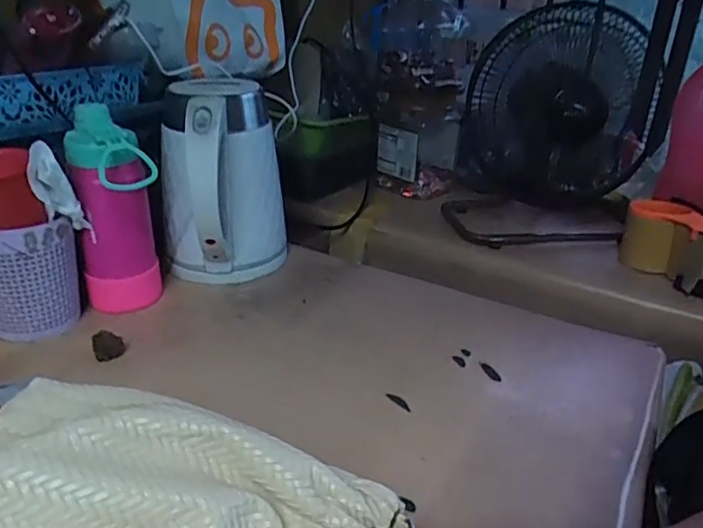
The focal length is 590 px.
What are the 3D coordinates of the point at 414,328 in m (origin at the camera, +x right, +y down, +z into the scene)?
(0.065, 0.066, 0.608)

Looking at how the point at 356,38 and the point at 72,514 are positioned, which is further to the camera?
the point at 356,38

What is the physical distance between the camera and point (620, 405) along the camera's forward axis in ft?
1.702

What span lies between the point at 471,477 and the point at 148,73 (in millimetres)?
592

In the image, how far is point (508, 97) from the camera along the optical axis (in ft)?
3.022

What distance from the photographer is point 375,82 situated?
0.998 meters

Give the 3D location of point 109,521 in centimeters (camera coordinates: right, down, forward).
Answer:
(-12.0, 12.7, 29.2)

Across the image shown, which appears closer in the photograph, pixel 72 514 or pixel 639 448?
pixel 72 514

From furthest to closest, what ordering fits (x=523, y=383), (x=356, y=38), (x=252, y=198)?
(x=356, y=38) > (x=252, y=198) > (x=523, y=383)

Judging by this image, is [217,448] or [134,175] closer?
[217,448]

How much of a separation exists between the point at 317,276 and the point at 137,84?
12.56 inches

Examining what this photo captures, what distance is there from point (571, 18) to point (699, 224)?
1.116 feet

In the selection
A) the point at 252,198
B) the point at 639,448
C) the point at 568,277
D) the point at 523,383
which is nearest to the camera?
the point at 639,448

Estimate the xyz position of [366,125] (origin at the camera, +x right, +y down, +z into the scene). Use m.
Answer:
(0.026, -0.244, 1.042)

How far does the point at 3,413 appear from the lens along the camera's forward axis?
34.8cm

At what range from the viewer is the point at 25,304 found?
21.96 inches

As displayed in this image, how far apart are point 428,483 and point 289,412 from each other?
0.413 ft

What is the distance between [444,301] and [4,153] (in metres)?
0.466

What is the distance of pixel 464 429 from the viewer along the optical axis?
0.491 meters

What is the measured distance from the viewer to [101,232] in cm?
59.2

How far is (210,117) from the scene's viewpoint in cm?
58.0

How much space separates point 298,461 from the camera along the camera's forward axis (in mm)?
332

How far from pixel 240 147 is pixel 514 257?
42.6 cm
